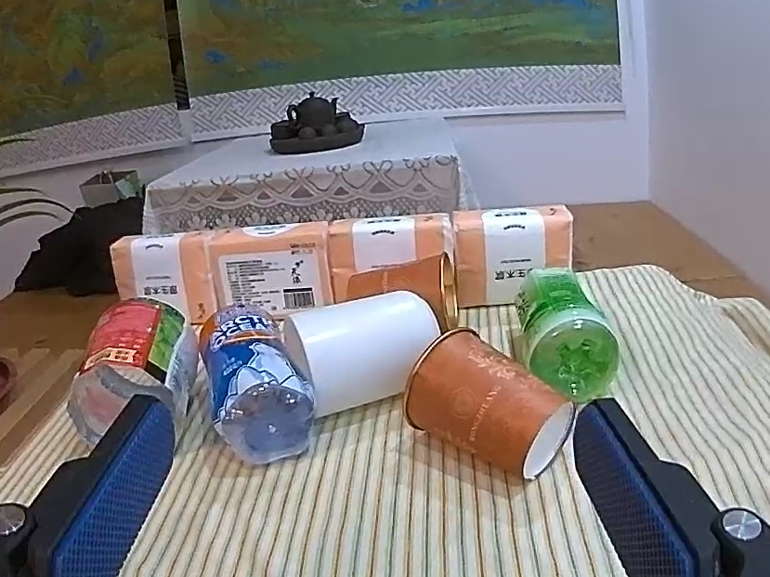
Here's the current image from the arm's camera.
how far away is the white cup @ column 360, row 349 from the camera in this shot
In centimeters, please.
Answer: 37.0
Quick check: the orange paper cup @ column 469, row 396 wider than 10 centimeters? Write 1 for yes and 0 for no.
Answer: 0
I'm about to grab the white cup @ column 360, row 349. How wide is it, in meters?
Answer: 0.070
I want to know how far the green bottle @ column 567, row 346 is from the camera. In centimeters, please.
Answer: 36.0
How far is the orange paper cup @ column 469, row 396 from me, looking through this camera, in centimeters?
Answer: 31.1
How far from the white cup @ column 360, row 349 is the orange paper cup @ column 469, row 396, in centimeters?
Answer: 8.7
